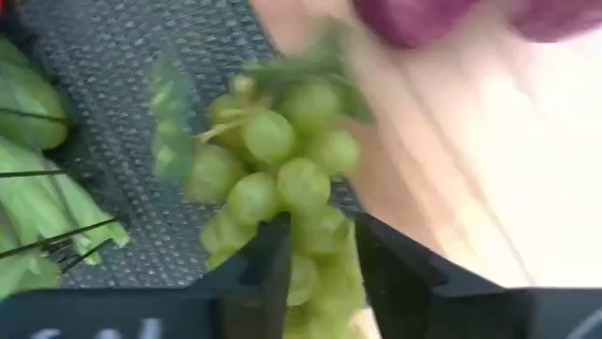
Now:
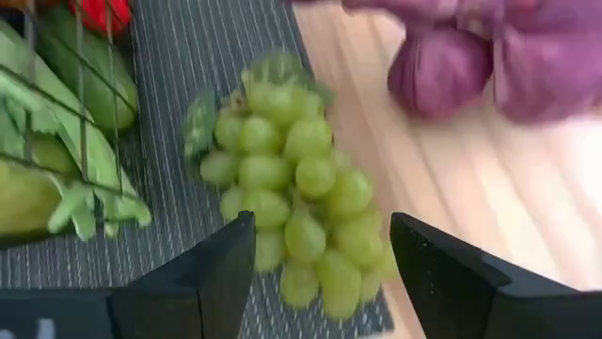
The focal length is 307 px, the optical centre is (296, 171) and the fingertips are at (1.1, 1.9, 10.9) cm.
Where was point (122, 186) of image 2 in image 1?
[80, 219]
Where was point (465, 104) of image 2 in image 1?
[459, 23]
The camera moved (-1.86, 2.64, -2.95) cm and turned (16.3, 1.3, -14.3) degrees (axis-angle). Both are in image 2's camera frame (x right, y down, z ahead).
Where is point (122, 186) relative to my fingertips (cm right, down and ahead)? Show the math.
Same point in image 1: (80, 219)
Lens distortion: small
Corrected for the turn = (80, 219) rotated by (-16.3, -1.3, 14.3) degrees = (38, 253)
Parallax in x = 38 − 122 = -84 px
Pixels from centre = 38 − 296 = -258 px
Depth = (focal length × move right − pixels from centre × move ahead) ÷ parallax = (307 × (-1.86) − (-258) × (-2.95)) ÷ (-84) = (-571.02 − 761.1) ÷ (-84) = -1332.12 ÷ (-84) = 15.9 cm
Right of the camera = (x − centre x) × depth ÷ focal length = (122 − 296) × 15.9 ÷ 307 = -9.0 cm
Down from the camera = (y − centre y) × depth ÷ focal length = (186 − 171) × 15.9 ÷ 307 = 0.8 cm
From the fingertips = (right, down, depth) − fingertips = (-9.0, 0.8, 15.9) − (1.1, 1.9, 10.9) = (-10.1, -1.1, 5.0) cm
Between the fingers? no
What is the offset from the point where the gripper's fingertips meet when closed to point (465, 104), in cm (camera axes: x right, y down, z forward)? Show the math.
Same point in image 1: (459, 23)
Lens distortion: small
Corrected for the turn = (459, 23) rotated by (-16.3, -1.3, 14.3) degrees = (458, 159)
Parallax in y = 159 − 104 = 55 px
Pixels from centre = 159 − 171 = -12 px
Depth = (focal length × move down − pixels from centre × move ahead) ÷ parallax = (307 × 2.64 − (-12) × (-2.95)) ÷ 55 = (810.48 − 35.4) ÷ 55 = 775.08 ÷ 55 = 14.1 cm
Right of the camera = (x − centre x) × depth ÷ focal length = (465 − 296) × 14.1 ÷ 307 = 7.8 cm
Down from the camera = (y − centre y) × depth ÷ focal length = (104 − 171) × 14.1 ÷ 307 = -3.1 cm
From the fingertips = (right, down, depth) − fingertips = (7.8, -3.1, 14.1) − (1.1, 1.9, 10.9) = (6.7, -5.0, 3.2) cm
Between the fingers? no
